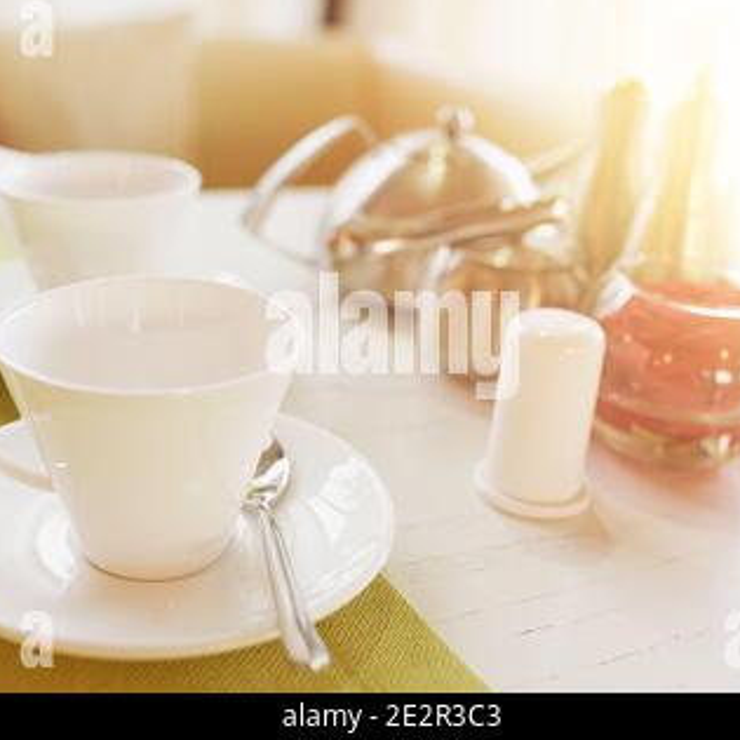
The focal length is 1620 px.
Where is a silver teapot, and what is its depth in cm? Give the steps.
Position in the image: (409, 200)
Endpoints: (245, 214), (560, 198)
Size in pixels = √((560 − 245)² + (214 − 198)²) = 315 px
Physical size ≈ 15.2 cm
Depth = focal length × physical size ÷ size in pixels = 1620 × 15.2 ÷ 315 = 78.2 cm
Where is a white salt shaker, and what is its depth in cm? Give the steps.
Position in the image: (543, 414)
Endpoints: (527, 515), (560, 311)
Size in pixels = √((560 − 527)² + (515 − 311)²) = 207 px
Physical size ≈ 7.3 cm
Depth = focal length × physical size ÷ size in pixels = 1620 × 7.3 ÷ 207 = 57.1 cm
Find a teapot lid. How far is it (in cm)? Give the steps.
Position in the image: (428, 175)
Endpoints: (332, 198), (515, 158)
Size in pixels = √((515 − 332)² + (198 − 158)²) = 187 px
Physical size ≈ 9.2 cm
Depth = focal length × physical size ÷ size in pixels = 1620 × 9.2 ÷ 187 = 79.7 cm
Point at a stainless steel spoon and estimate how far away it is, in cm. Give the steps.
Position in the image: (280, 562)
Endpoints: (261, 454), (308, 668)
Size in pixels = √((308 − 261)² + (668 − 454)²) = 219 px
Physical size ≈ 6.6 cm
Depth = focal length × physical size ÷ size in pixels = 1620 × 6.6 ÷ 219 = 48.8 cm
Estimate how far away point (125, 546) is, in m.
0.496
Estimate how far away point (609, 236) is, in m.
0.763
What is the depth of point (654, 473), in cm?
61.4
